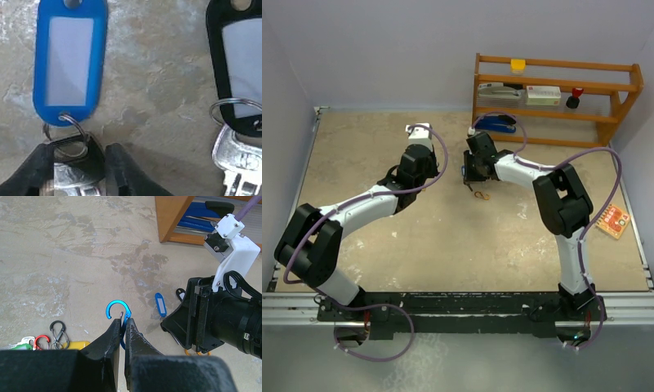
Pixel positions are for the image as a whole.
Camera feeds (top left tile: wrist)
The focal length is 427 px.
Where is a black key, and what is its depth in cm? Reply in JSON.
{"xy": [251, 64], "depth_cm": 12.9}
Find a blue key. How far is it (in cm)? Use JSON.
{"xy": [71, 58], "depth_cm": 14.5}
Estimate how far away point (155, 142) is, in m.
0.15
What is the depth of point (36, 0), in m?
0.14
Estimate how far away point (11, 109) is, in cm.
15.8
